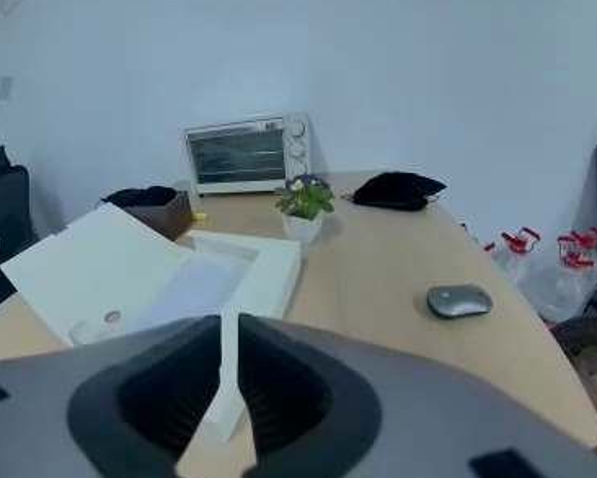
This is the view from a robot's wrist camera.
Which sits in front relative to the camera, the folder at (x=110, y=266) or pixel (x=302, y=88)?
the folder at (x=110, y=266)
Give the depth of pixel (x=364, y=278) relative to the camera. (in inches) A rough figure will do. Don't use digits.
eighteen inches
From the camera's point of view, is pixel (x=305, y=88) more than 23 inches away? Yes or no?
yes
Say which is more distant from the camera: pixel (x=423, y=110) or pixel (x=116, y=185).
pixel (x=116, y=185)
